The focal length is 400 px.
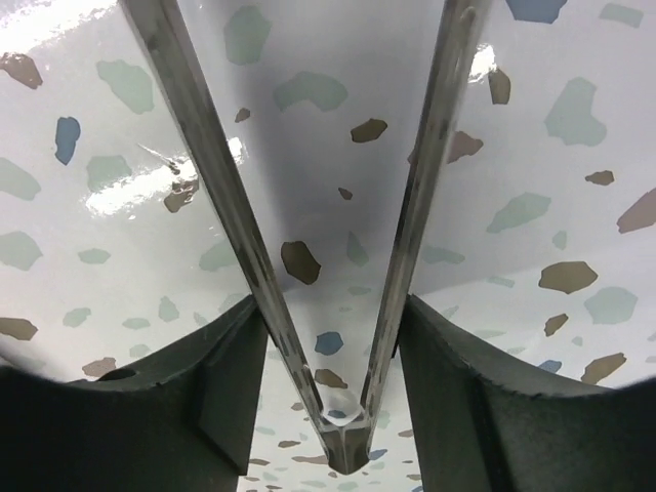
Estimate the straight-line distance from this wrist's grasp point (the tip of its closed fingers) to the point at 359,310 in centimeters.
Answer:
1.5

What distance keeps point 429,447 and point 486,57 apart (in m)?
0.101

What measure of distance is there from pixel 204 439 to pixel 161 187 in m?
0.080

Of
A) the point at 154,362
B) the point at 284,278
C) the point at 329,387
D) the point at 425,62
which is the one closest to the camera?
the point at 154,362

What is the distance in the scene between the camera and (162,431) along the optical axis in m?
0.060

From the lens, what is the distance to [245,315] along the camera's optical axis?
0.118 meters

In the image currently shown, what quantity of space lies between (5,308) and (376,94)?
0.166 meters

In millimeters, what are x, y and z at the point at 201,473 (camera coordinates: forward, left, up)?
(78, 26, -43)

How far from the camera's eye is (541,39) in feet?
0.327

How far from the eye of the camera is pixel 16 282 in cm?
15.2

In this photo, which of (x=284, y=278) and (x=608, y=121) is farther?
(x=284, y=278)

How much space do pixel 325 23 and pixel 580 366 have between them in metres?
0.178

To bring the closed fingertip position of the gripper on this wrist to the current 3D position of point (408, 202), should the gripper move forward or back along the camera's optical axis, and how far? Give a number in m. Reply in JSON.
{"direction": "back", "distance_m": 0.025}

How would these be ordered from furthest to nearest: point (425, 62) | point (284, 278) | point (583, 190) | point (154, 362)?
1. point (284, 278)
2. point (583, 190)
3. point (425, 62)
4. point (154, 362)

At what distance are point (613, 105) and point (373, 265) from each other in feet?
0.280

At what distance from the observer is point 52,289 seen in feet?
0.506

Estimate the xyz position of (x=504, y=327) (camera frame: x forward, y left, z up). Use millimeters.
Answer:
(166, -70, -31)

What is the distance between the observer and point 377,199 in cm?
12.8

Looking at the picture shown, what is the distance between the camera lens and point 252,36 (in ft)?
0.327

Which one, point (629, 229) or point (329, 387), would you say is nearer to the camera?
point (629, 229)

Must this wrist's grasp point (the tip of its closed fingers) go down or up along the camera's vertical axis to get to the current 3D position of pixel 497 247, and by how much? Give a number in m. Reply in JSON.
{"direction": "up", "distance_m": 0.020}

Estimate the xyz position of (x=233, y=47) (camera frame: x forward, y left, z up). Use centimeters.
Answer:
(10.1, 2.6, 5.2)

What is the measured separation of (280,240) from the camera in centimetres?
13.9

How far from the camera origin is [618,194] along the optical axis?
0.416 feet

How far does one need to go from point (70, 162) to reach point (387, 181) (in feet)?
0.318

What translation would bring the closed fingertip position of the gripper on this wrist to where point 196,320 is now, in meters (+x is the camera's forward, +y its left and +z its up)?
(0.015, 0.056, -0.010)

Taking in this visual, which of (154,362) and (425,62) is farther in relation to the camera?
(425,62)
